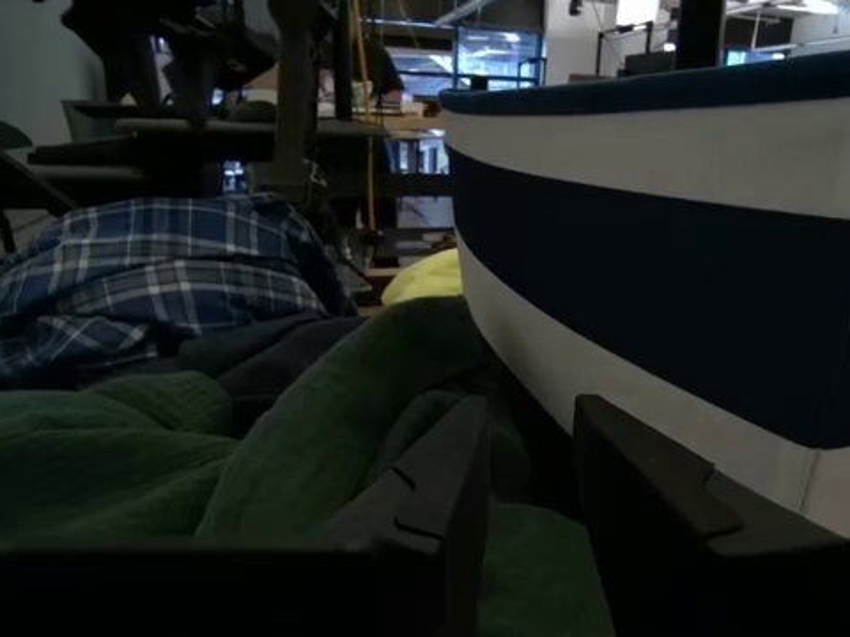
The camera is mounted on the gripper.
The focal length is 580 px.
With x increasing rightward, is the step dx from the green garment at pixel 110,460 to the image centre positive? Answer in JSON.
Answer:
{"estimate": "yes"}
In standard image coordinates, is the x value of the blue plaid garment at pixel 149,273 less than half the image width? Answer in JSON.
Answer:
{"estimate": "yes"}
